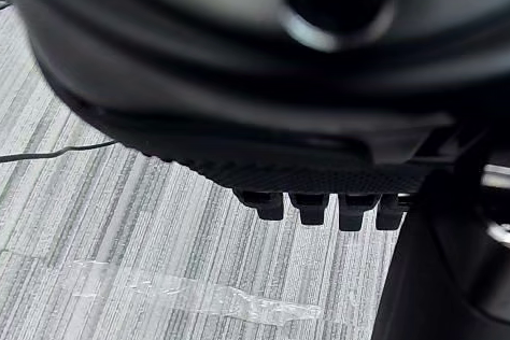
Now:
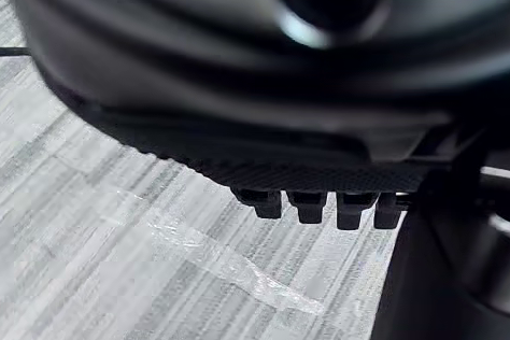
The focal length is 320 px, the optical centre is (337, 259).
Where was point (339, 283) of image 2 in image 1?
[328, 281]
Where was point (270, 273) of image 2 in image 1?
[259, 294]
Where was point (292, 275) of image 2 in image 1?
[280, 289]
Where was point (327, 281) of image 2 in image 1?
[315, 283]
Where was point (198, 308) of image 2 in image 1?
out of view
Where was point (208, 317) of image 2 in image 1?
out of view
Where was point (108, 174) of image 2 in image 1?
[67, 251]
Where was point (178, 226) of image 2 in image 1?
[154, 279]
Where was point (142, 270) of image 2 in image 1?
[135, 333]
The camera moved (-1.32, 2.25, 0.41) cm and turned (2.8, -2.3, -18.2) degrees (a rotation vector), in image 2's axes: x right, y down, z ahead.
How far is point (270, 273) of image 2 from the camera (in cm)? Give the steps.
Same point in image 1: (259, 294)
Lens distortion: small
Without the rotation = (259, 294) rotated by (-2.8, 2.3, 18.2) degrees = (263, 285)
Parallax in y = 285 - 273 = 12 px
Pixels from centre = 285 - 259 = 26 px
Depth = (focal length × move down - pixels from centre × move ahead) / parallax = (320 × 2.25 - 26 × 0.41) / 12 = (720 - 10.66) / 12 = 709.34 / 12 = 59.1 cm
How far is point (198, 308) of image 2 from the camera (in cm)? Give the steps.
Same point in image 1: out of view, so can't triangulate
Depth ≈ 54.9 cm
